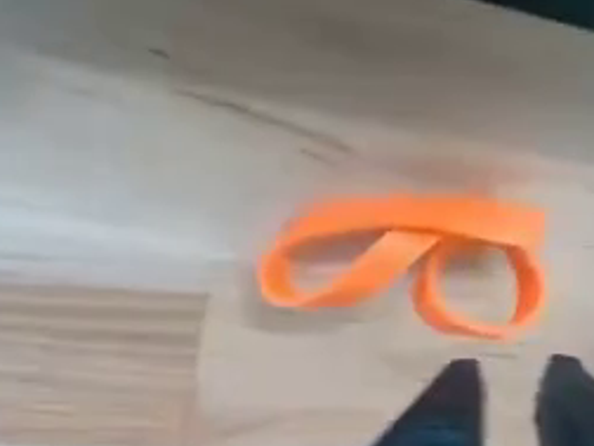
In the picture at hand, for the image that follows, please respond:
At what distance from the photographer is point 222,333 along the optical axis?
140 mm

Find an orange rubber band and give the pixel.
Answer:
(423,213)

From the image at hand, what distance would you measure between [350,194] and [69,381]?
0.059 metres

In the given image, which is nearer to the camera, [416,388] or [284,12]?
[284,12]

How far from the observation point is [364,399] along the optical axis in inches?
5.84

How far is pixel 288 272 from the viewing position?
135 mm

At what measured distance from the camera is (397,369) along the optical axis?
14.6cm

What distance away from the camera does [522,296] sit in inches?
5.49

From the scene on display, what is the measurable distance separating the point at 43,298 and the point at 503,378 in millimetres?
85

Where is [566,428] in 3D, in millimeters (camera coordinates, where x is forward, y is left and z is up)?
(78, -29, -22)

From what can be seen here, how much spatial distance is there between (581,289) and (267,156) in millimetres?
65

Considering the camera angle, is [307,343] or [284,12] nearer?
[284,12]

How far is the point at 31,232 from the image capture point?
0.423 ft

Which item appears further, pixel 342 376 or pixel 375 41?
pixel 342 376

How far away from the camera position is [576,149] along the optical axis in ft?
0.418

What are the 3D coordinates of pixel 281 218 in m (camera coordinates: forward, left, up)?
(0.130, 0.002, 0.001)

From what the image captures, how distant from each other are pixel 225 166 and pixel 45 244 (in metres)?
0.031

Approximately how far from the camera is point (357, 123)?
0.405 feet
